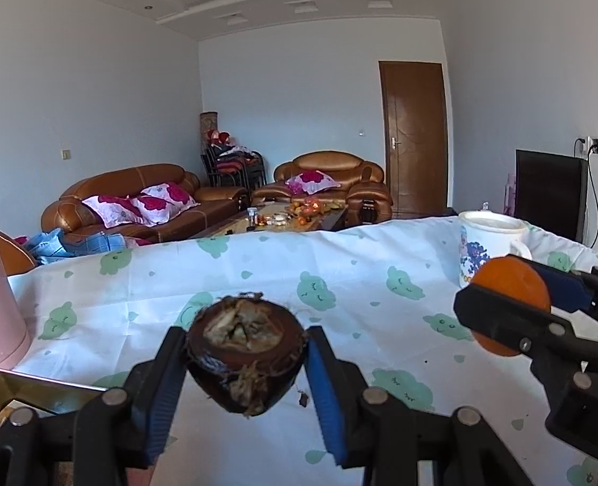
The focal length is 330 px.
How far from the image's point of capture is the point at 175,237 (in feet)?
7.772

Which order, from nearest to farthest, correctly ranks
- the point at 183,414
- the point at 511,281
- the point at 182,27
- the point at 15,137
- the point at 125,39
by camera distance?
the point at 511,281 → the point at 183,414 → the point at 15,137 → the point at 125,39 → the point at 182,27

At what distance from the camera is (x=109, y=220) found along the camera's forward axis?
6.793 feet

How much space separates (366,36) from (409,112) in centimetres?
120.2

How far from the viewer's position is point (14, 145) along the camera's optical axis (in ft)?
5.568

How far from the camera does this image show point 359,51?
12.412 feet

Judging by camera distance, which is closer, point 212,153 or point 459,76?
point 459,76

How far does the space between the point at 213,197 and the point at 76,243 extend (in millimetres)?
2241

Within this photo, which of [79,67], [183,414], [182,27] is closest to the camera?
[183,414]

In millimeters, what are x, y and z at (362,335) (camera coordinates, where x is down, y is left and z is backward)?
(90, -65, -306)

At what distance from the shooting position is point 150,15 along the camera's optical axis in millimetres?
2961

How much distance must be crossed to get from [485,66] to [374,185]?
1.863 meters

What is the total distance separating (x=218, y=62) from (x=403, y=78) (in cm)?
265.4

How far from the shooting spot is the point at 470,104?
10.104ft

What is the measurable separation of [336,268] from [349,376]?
1.096ft

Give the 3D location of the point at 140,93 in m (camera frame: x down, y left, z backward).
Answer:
(-1.760, 1.755, -3.128)

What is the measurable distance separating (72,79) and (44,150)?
784 mm

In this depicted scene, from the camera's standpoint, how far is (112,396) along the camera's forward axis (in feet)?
0.217

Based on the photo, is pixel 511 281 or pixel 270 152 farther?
pixel 270 152

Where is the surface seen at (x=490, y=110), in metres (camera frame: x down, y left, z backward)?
(-1.272, -1.929, -2.572)

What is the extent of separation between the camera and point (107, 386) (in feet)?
0.720

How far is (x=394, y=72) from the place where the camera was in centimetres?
379.3

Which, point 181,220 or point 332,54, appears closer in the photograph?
point 181,220
